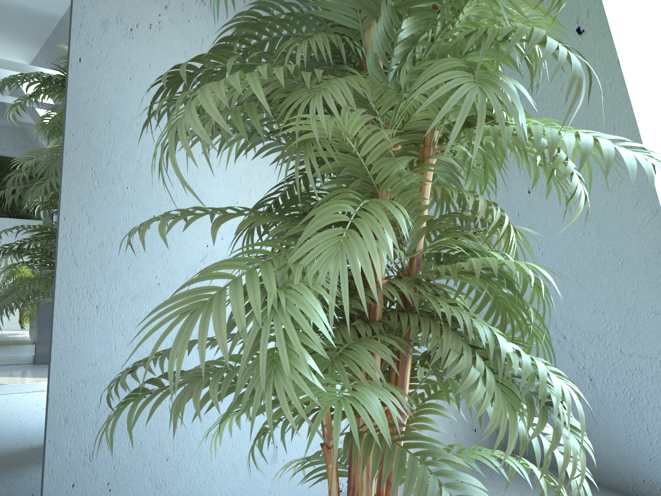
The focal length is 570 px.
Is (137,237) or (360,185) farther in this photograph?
(137,237)

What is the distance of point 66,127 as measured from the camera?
5.72ft

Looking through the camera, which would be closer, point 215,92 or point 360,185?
point 215,92

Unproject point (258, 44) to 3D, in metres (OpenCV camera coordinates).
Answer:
(-0.15, -0.43, 1.20)

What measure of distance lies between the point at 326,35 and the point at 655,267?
4.37 feet

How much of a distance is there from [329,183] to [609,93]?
993 millimetres

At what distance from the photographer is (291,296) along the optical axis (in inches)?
29.4

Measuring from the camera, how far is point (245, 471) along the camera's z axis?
212 cm

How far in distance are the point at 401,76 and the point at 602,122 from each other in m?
0.93

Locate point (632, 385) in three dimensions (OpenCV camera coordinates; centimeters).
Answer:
(112, 51, 212)

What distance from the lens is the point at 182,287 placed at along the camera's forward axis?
769mm

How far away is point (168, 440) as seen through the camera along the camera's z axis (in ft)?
6.39

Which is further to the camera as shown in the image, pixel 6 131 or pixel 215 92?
pixel 6 131

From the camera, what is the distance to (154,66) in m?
1.90

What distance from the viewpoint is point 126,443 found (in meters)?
1.87

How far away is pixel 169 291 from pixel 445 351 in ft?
4.12

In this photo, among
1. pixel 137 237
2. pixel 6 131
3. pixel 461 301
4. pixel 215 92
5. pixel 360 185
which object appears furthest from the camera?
pixel 137 237

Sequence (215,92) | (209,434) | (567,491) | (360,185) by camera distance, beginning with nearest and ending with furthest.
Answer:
(215,92) → (360,185) → (209,434) → (567,491)

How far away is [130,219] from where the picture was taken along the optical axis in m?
1.86

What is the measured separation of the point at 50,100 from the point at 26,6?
10.8 inches

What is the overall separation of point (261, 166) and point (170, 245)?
1.50ft

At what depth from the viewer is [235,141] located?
3.93 feet

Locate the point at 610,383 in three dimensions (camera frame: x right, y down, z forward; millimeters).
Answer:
(1073, 521, 2195)
